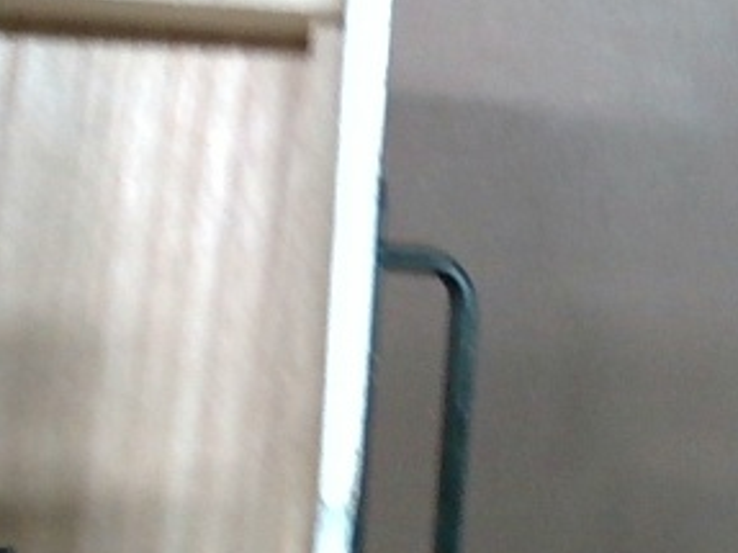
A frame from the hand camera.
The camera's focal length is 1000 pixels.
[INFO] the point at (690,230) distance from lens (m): 0.449
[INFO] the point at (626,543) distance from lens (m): 0.458
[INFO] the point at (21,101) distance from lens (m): 0.281
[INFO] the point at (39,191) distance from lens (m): 0.283
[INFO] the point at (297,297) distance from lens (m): 0.284
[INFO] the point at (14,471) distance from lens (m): 0.286
